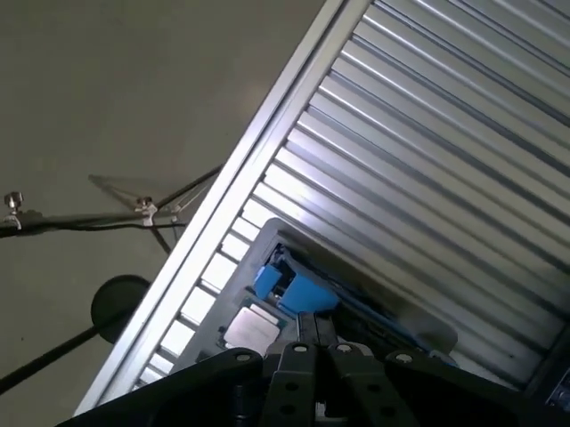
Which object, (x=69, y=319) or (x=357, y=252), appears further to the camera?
(x=69, y=319)

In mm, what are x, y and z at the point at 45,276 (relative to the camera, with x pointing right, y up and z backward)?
(-793, -192, -1159)

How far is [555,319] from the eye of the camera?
342 mm

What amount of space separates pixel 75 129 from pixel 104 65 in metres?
0.238

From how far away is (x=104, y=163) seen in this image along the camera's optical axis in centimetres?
116.4

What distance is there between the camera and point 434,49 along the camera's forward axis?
0.342 m

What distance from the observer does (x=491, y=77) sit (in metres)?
0.341

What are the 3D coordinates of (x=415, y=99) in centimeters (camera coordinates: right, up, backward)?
(12.8, 11.7, -34.4)

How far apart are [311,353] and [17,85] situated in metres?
1.507

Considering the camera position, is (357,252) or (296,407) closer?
(296,407)

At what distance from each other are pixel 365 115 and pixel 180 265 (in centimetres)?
23.4

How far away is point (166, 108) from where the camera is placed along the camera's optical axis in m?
1.163

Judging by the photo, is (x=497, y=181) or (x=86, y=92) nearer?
(x=497, y=181)

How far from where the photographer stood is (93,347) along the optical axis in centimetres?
115.4

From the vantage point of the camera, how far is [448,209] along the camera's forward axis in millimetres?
342

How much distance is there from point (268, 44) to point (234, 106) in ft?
0.767

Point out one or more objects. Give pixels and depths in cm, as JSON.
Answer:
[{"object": "floor", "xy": [107, 88], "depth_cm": 117.5}]

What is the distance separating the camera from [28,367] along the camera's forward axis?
3.843ft
